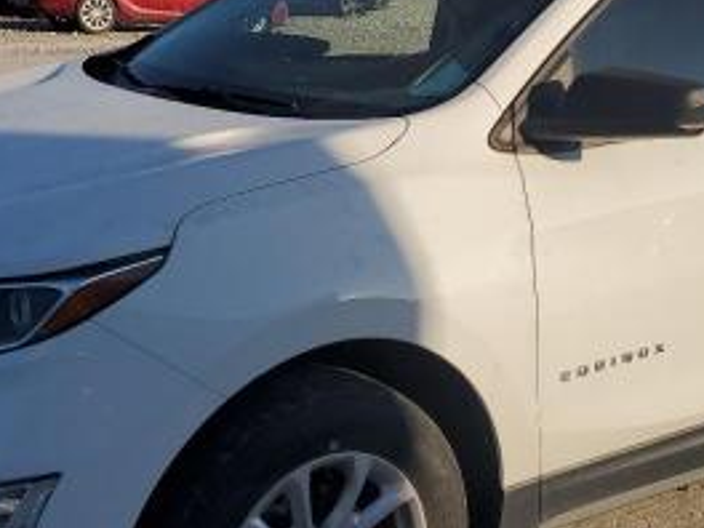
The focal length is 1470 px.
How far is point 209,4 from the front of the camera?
465 centimetres

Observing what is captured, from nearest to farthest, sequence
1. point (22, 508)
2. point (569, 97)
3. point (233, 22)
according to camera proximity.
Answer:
point (22, 508) → point (569, 97) → point (233, 22)

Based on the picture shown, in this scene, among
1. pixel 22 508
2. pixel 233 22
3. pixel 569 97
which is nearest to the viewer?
pixel 22 508

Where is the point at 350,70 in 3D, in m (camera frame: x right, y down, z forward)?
(0.00, -0.50, 3.77)

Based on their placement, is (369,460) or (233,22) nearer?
(369,460)

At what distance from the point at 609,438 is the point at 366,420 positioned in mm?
779

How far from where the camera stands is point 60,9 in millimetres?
22905

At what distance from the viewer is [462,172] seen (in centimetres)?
329

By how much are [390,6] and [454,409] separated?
1.25 metres

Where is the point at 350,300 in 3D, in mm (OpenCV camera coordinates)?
(-2, 74, 3029)

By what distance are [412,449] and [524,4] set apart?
3.88 ft

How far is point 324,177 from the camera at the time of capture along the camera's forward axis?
3123 millimetres

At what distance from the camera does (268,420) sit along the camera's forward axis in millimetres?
2969

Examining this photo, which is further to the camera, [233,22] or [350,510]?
[233,22]

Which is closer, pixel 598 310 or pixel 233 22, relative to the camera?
pixel 598 310

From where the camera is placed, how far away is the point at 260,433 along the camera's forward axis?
295cm

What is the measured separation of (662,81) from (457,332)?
763mm

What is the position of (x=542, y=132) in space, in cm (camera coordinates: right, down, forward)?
(44, -31, 339)

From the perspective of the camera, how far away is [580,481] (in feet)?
11.7

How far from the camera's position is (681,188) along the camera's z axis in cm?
361

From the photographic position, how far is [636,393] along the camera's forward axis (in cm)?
360

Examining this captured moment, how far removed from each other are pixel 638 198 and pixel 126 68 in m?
1.60

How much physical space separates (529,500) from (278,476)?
768 mm
